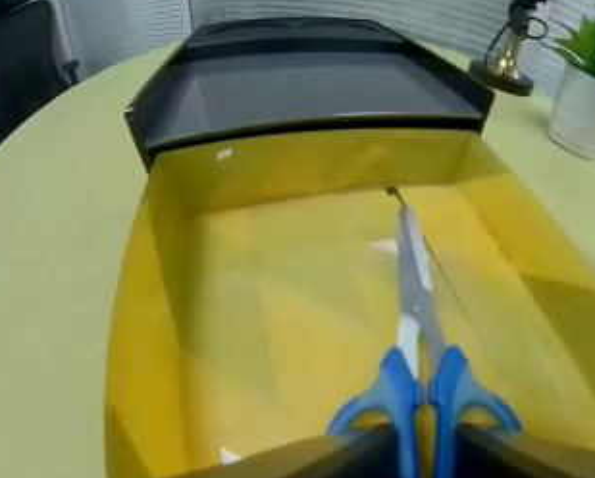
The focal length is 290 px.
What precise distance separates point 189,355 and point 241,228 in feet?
0.252

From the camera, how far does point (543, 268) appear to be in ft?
0.389

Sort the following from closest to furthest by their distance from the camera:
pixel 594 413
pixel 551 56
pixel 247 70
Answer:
pixel 594 413
pixel 247 70
pixel 551 56

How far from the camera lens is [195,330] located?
142 mm

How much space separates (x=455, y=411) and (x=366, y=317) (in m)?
0.062

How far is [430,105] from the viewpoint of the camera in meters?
0.170

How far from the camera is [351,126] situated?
0.532ft

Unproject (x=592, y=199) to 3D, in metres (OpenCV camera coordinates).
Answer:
(0.279, -0.052, 0.189)

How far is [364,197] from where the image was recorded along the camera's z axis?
19.0 cm

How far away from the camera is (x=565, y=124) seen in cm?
24.3

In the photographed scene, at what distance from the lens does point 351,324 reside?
0.436 feet

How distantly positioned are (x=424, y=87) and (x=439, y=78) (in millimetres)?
24

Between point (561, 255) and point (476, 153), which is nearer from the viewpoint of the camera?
point (561, 255)

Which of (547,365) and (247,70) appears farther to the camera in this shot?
(247,70)

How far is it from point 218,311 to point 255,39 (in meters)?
0.222

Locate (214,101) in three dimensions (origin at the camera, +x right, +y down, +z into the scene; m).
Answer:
(-0.054, -0.083, 0.183)

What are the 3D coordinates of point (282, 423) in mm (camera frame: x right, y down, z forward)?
(-11, 74, 109)

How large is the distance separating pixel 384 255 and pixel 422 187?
7.1 cm

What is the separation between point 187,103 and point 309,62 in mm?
103

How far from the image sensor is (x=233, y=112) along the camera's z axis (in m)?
0.170

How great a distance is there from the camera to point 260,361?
0.420ft

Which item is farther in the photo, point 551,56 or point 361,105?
point 551,56

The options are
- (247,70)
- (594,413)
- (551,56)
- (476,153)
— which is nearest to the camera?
(594,413)
